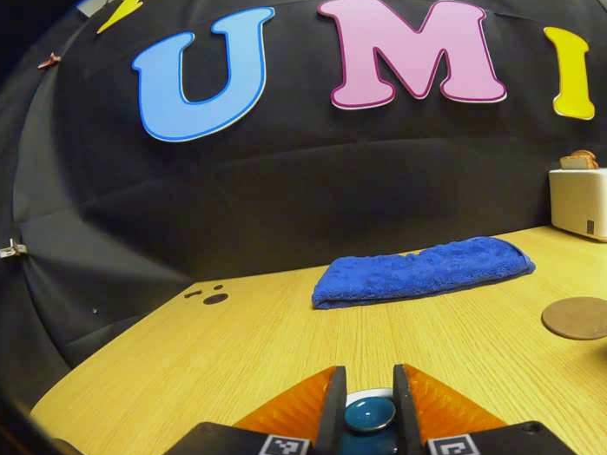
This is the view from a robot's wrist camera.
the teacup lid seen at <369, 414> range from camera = 9.5 centimeters
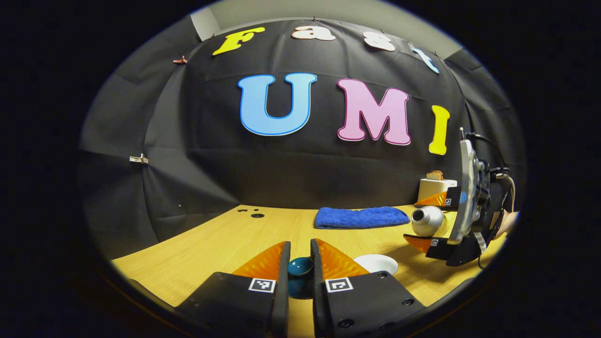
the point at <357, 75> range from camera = 51.9 centimeters
